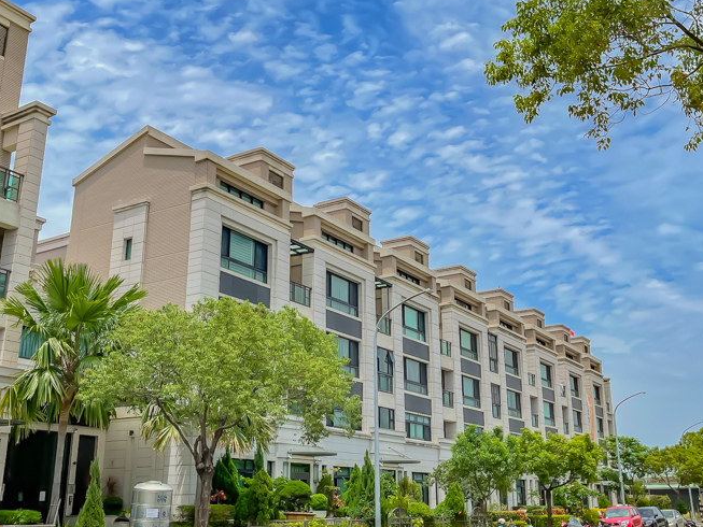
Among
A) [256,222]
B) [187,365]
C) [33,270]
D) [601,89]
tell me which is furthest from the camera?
[256,222]

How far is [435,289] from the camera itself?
189 feet

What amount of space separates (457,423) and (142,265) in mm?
28591

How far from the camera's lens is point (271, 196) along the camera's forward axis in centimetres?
3896

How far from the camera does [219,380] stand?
18.8 m

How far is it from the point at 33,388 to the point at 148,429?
6479 millimetres

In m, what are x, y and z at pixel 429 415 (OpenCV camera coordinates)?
(5.12, 10.04, 51.61)

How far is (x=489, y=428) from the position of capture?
197ft

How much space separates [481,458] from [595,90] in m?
29.2

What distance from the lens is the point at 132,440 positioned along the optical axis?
32.5 m

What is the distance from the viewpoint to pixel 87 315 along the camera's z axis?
23850 mm

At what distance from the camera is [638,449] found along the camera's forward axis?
7954 cm

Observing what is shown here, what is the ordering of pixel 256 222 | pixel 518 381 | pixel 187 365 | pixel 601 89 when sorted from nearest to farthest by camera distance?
1. pixel 601 89
2. pixel 187 365
3. pixel 256 222
4. pixel 518 381

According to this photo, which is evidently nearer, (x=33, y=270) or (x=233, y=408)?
(x=233, y=408)

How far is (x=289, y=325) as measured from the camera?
2174cm

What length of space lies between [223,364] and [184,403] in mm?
2033

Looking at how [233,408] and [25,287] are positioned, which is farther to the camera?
[25,287]

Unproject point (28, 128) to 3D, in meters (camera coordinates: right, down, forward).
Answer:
(-11.87, -4.97, 28.10)

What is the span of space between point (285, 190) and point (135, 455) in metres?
15.3

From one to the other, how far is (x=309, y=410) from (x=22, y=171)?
14.5 m

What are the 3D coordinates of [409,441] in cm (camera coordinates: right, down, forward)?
(355, 1087, 4783)

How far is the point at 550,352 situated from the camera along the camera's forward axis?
76.5m

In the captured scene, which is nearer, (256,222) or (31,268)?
(31,268)
